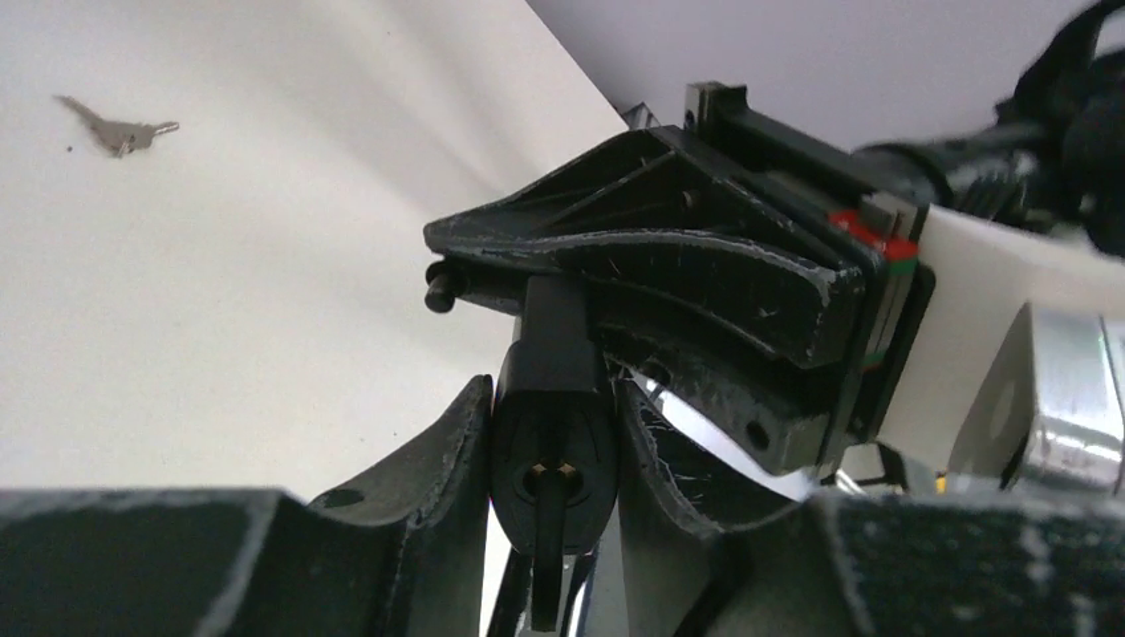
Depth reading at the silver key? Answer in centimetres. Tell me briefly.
The camera sees the silver key at a depth of 29.0 cm.
